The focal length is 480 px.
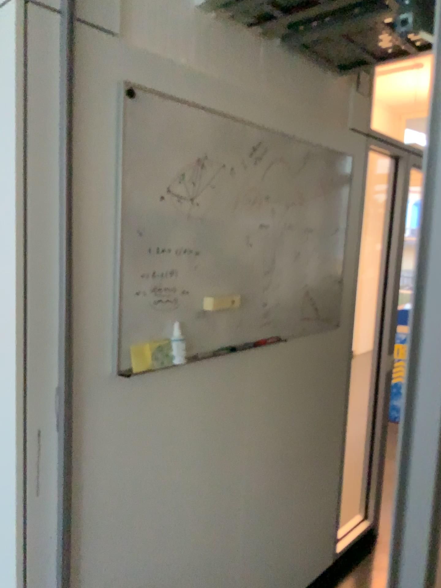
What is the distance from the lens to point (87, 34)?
1132mm

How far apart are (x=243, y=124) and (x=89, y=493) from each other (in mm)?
1190

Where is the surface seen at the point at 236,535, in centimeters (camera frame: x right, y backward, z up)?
(6, -180, -93)

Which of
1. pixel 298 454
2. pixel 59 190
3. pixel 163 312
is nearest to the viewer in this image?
pixel 59 190

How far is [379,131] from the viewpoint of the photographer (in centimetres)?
257

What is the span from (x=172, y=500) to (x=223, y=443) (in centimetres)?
26

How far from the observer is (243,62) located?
1.56 metres

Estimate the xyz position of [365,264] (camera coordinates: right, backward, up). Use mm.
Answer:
(1039, -3430, 167)

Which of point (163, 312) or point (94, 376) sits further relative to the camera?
point (163, 312)

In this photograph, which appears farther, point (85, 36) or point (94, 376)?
point (94, 376)

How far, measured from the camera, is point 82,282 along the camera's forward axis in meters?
1.19

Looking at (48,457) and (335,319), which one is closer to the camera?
(48,457)

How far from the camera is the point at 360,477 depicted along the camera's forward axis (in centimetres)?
272

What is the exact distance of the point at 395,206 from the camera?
2568mm

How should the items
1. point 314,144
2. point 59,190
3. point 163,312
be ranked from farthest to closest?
point 314,144, point 163,312, point 59,190

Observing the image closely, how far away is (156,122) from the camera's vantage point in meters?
1.29

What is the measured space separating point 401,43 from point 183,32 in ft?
2.42

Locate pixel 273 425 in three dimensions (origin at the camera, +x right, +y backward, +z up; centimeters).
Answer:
(21, -189, -54)

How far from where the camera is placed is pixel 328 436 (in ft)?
7.48

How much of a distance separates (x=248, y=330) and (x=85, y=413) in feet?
2.14

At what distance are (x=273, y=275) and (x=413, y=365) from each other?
1255mm

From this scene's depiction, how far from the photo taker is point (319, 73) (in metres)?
1.90

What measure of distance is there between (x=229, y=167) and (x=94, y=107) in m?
0.49
